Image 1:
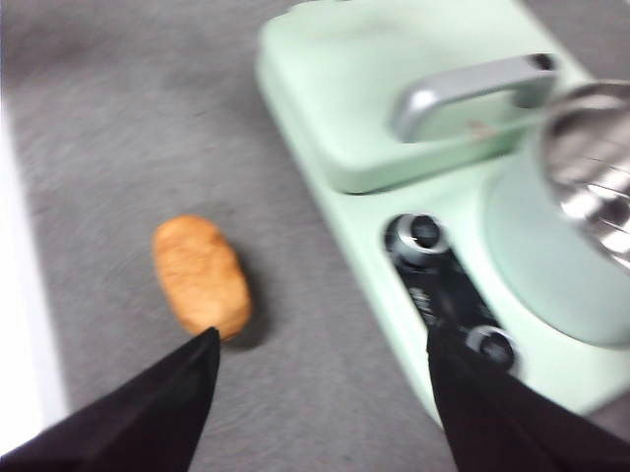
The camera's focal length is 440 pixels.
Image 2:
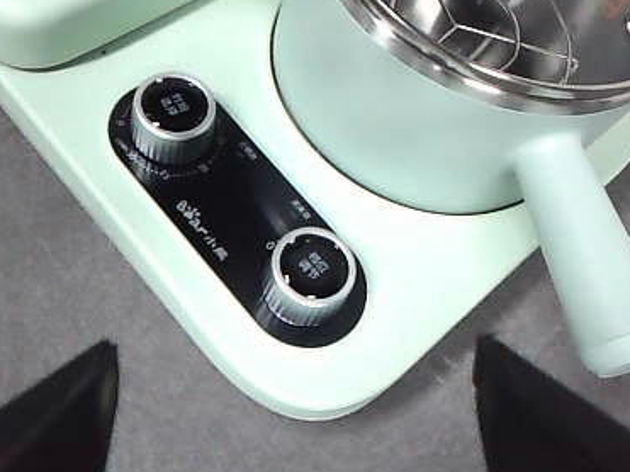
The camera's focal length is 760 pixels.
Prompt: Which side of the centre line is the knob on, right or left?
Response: left

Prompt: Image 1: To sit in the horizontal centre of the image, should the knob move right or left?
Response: left

